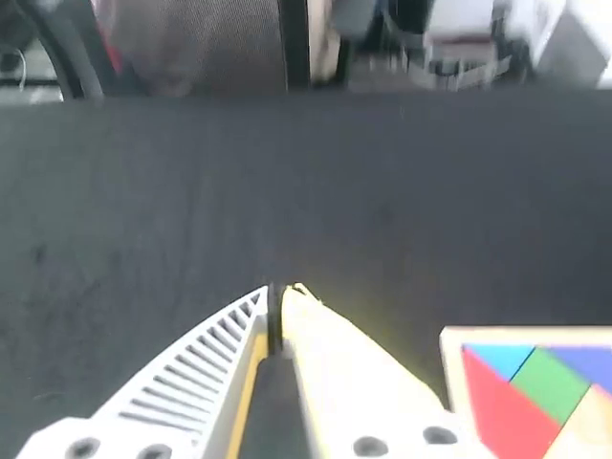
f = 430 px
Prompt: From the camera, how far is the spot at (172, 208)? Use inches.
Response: It's 14.7 in away.

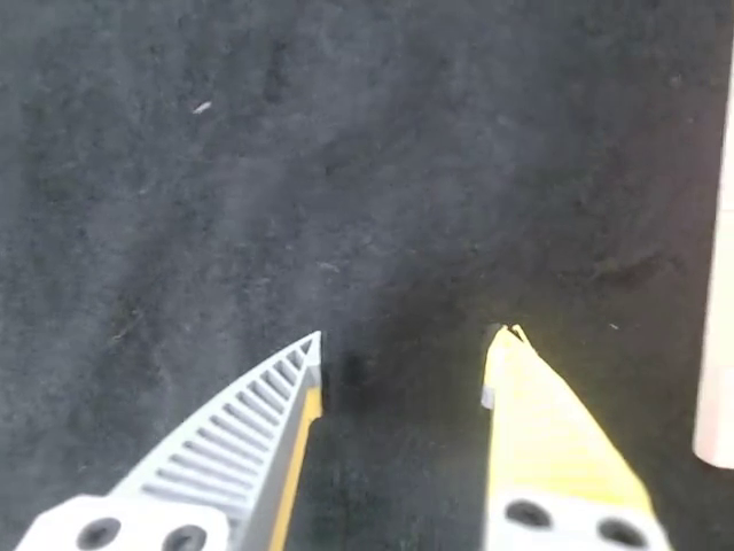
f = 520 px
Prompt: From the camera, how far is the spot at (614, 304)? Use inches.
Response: It's 5.2 in away.

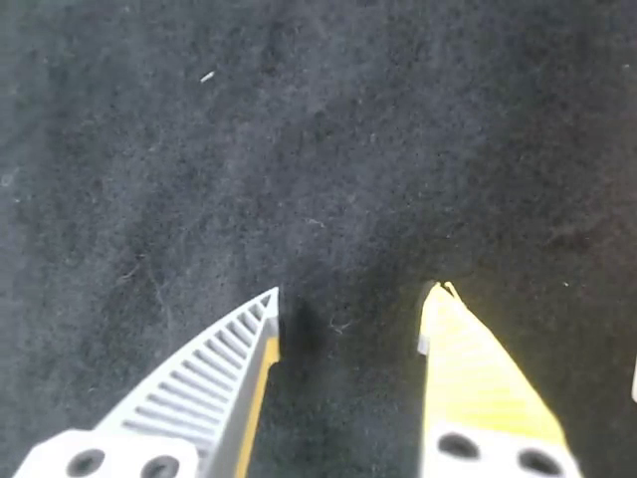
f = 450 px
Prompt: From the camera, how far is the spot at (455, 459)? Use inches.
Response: It's 2.8 in away.

